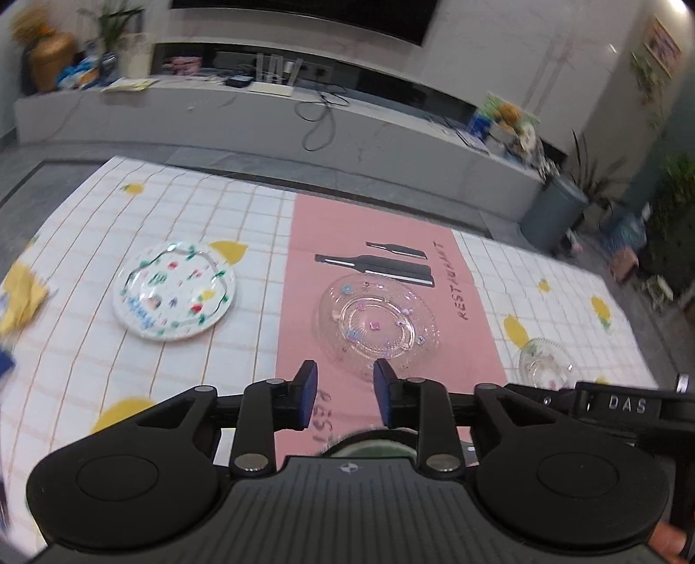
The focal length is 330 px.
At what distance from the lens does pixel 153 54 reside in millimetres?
1132

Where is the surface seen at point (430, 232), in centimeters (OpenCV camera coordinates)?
(14.7, -8.8, 56.2)

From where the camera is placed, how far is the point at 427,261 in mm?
496

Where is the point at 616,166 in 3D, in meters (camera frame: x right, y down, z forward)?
(1.694, -0.743, 1.438)

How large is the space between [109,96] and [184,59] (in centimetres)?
41.9

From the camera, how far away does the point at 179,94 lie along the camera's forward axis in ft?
3.705

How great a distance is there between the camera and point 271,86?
1258 mm

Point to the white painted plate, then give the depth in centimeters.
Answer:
(174, 291), 33.2 centimeters

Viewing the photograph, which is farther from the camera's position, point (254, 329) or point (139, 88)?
point (139, 88)

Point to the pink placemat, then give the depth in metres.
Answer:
(382, 224), 0.533 metres

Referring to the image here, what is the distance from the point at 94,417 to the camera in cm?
21.3

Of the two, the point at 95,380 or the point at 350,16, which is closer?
the point at 95,380

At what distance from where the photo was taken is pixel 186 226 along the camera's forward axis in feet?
1.340

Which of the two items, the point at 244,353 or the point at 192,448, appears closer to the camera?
the point at 192,448

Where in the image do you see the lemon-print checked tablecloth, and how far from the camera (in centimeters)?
(215, 216), 43.9 centimeters

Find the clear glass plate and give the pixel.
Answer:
(376, 323)

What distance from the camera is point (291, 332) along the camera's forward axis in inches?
13.58

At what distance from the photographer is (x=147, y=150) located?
1234 millimetres

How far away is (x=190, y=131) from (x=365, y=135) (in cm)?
80.5

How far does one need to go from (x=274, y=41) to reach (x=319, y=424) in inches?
62.97

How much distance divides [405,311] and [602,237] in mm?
2606
